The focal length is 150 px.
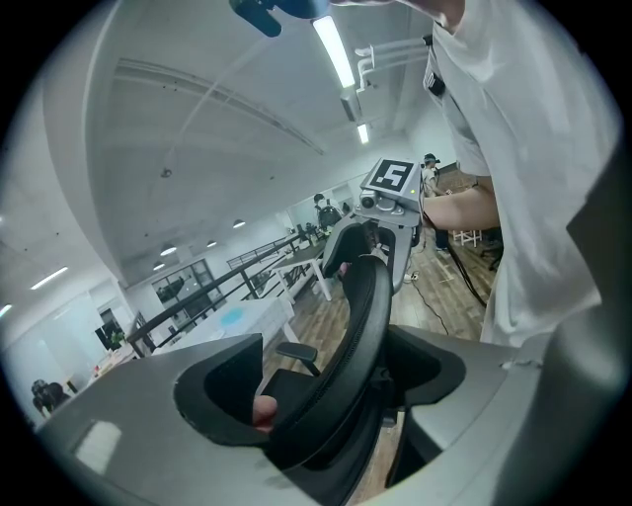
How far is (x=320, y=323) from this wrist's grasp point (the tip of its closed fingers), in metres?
1.985

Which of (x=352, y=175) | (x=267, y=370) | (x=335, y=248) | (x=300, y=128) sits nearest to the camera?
(x=335, y=248)

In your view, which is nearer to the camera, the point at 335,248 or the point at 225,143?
the point at 335,248

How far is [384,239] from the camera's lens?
8.55 inches

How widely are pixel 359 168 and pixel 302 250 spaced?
13.103 ft

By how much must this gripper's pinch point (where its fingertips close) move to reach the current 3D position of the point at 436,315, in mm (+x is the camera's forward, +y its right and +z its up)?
(1110, 1186, -574)

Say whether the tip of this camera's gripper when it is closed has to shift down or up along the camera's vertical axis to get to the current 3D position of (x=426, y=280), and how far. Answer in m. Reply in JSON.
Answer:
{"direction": "down", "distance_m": 0.311}

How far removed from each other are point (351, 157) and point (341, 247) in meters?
5.857

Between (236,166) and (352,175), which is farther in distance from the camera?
(352,175)

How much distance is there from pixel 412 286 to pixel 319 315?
1.374 meters

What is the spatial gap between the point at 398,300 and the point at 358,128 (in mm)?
3824

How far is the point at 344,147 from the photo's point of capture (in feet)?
15.544

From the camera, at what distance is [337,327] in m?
1.709

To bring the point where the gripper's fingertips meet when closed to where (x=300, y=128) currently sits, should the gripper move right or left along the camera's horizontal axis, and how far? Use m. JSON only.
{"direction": "left", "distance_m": 0.465}

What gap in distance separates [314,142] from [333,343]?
16.584ft

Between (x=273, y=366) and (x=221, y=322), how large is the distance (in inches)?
33.36

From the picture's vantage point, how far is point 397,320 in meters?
1.427

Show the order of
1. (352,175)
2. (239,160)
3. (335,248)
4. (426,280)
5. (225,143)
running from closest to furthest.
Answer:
(335,248) → (426,280) → (225,143) → (239,160) → (352,175)

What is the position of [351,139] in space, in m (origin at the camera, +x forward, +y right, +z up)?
(4.516, 1.139, 4.085)

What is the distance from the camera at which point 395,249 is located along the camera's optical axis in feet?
0.574

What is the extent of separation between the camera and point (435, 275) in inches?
70.41

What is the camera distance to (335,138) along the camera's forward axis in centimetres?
418.3

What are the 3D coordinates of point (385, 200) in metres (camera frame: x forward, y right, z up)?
(0.200, 0.096, 0.078)

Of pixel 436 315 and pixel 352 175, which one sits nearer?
pixel 436 315

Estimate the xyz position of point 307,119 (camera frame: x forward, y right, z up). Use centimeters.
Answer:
(279.1, -27.1, 316.5)

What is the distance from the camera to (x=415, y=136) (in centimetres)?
341.5

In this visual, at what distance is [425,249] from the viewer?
2.602 meters
